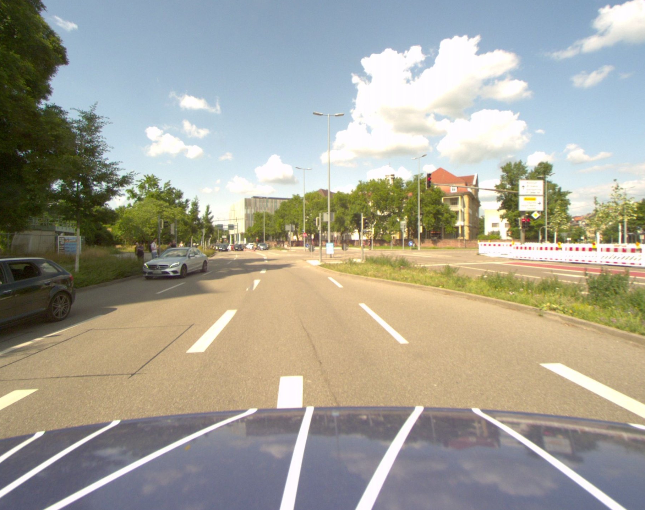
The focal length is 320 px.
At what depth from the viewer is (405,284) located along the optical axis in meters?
11.2

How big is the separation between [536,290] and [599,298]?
1.09 metres

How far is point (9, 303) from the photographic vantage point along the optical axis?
18.0ft

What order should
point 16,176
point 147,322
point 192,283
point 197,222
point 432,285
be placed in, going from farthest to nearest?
point 197,222 > point 16,176 > point 192,283 > point 432,285 > point 147,322

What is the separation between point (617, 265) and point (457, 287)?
14.3 metres

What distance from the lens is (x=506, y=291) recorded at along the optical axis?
827 cm

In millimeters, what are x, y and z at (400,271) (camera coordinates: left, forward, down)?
(-3446, 14524, 729)

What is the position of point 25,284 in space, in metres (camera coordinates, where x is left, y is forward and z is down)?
(6.20, 6.54, 0.62)

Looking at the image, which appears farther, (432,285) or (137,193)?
(137,193)

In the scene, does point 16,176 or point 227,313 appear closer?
point 227,313

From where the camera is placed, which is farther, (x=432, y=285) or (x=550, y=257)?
(x=550, y=257)

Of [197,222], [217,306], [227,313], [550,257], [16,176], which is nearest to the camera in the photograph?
[227,313]

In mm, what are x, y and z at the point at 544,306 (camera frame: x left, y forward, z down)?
(-4364, 6588, 1013)

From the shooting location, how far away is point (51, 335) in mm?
6227

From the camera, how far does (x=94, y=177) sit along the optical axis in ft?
39.5

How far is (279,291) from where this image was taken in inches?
435

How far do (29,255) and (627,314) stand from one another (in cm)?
3164

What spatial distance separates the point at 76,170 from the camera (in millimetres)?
11653

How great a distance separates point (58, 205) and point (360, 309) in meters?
11.8

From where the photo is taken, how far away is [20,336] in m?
6.19

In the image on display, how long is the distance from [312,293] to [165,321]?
15.0 ft

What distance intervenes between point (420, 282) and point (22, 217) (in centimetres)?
2094

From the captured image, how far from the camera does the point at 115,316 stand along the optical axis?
7.72m
